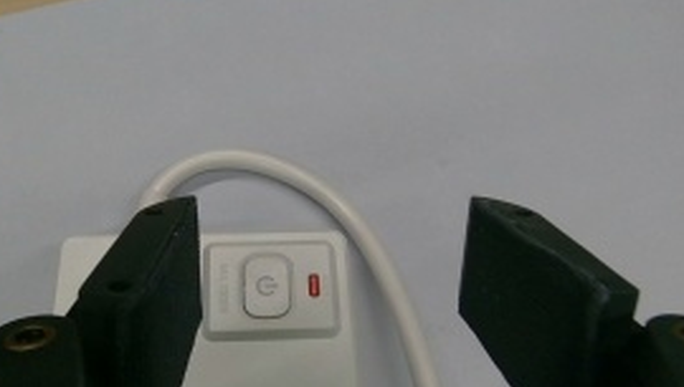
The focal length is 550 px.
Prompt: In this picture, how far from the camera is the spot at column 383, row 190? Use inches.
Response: 7.9 in

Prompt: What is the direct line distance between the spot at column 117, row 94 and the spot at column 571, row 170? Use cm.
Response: 17.5 cm

